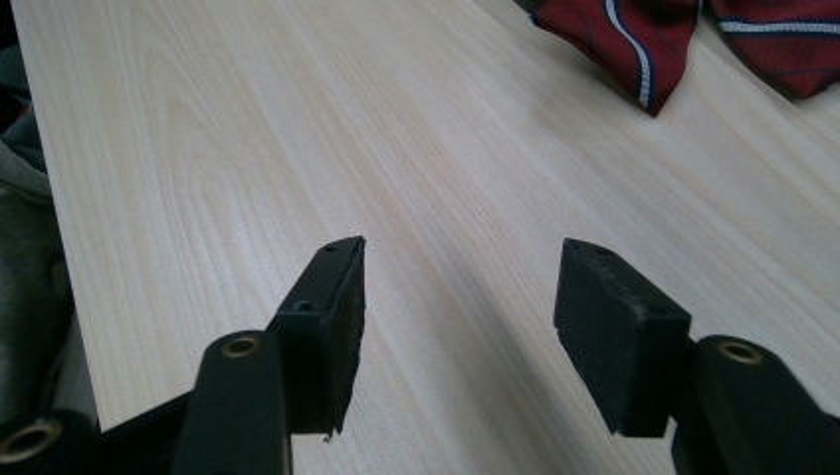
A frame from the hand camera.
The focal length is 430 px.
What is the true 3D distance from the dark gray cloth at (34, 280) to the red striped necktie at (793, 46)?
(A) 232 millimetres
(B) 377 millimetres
B
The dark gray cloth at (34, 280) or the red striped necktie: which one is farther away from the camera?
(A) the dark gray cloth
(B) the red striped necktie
A
